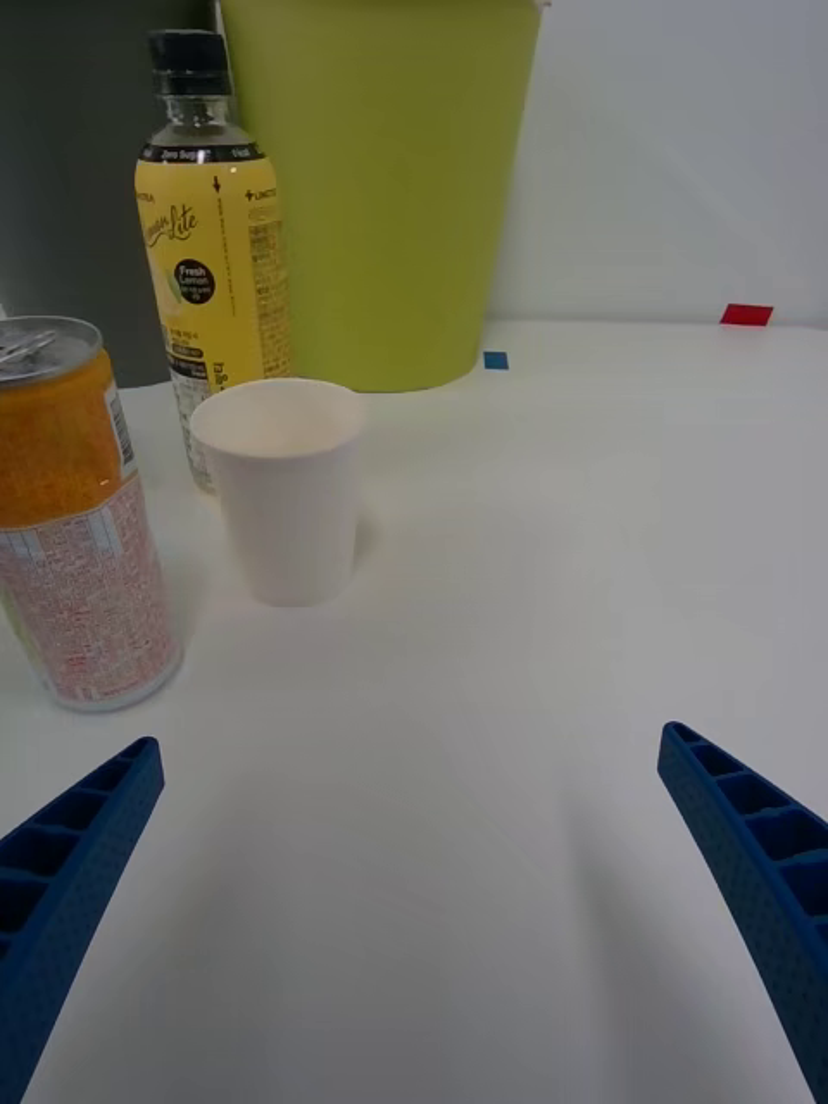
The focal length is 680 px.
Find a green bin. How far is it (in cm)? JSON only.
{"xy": [382, 181], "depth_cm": 39.3}
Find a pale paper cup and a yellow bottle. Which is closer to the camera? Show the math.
Pale paper cup: at (280, 489), depth ≈ 25.5 cm
Yellow bottle: at (211, 242), depth ≈ 29.0 cm
Comparison: 25.5 < 29.0
Closer: pale paper cup
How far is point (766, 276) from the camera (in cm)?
60.3
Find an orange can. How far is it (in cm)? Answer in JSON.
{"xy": [75, 518], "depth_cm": 20.5}
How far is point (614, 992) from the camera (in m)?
0.18
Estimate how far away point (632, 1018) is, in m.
0.18
